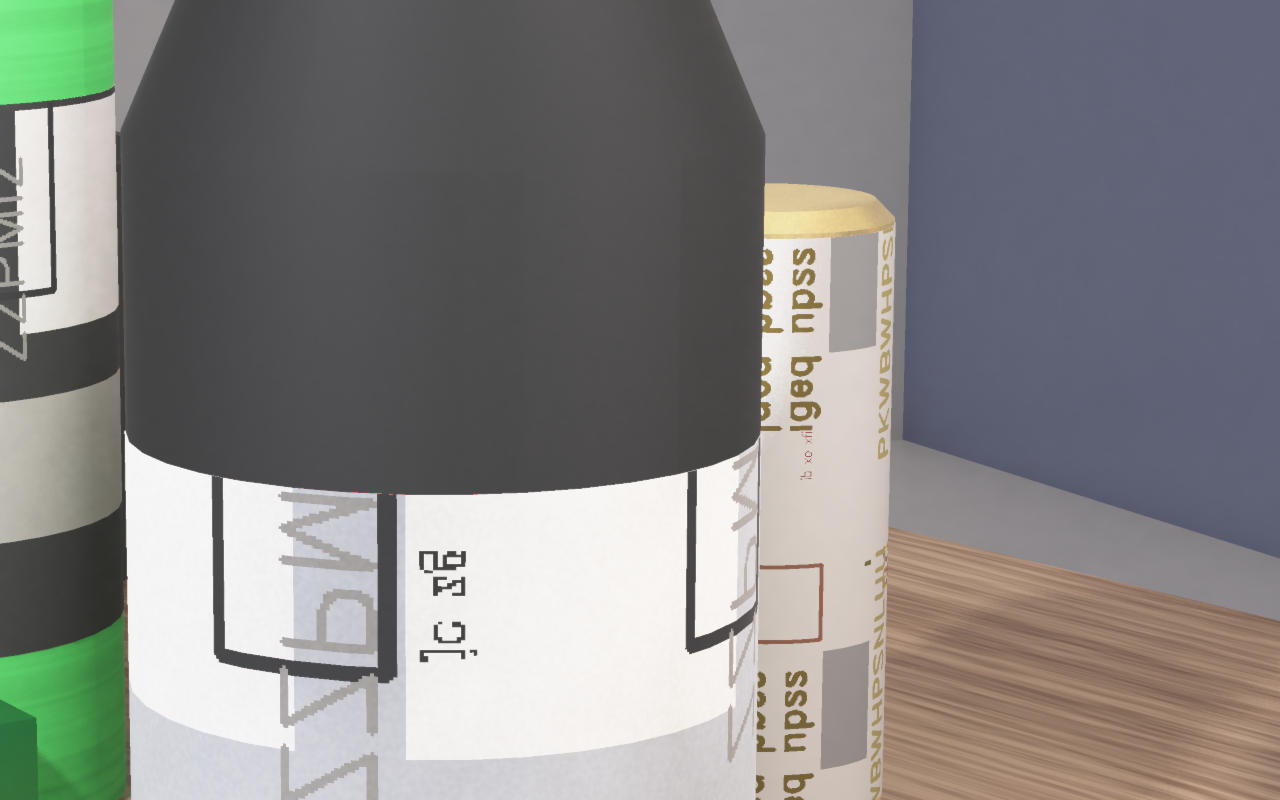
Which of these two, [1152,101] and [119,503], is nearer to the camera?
[119,503]

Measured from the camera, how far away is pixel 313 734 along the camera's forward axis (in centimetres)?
40.4

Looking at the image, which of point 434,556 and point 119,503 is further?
point 119,503

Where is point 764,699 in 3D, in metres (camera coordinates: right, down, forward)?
(0.026, 0.063, 0.753)

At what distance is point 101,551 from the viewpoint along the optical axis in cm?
76.8

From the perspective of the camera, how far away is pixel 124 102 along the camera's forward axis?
431.8 centimetres

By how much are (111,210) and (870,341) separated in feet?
0.54

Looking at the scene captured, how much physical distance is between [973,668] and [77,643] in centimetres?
24.6

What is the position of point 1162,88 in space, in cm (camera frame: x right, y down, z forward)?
(64.0, -38.2, 441.6)

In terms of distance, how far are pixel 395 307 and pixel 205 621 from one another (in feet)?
0.15

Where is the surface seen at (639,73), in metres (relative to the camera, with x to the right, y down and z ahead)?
(0.000, -0.036, 0.400)

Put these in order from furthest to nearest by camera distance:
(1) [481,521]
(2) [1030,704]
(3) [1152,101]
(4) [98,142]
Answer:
(3) [1152,101], (2) [1030,704], (4) [98,142], (1) [481,521]

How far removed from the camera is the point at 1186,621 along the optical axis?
3.116 feet

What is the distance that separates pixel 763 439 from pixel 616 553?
34.0cm

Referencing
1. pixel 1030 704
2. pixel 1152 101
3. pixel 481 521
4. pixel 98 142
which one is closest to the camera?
pixel 481 521

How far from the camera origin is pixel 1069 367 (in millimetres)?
4631

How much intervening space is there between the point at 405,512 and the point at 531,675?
24mm

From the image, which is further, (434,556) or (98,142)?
(98,142)

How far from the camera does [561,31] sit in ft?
1.30

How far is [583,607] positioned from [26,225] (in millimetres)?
359

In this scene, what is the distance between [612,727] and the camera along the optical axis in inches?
16.04

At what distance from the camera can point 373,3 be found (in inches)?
15.51

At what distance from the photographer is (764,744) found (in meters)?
0.76
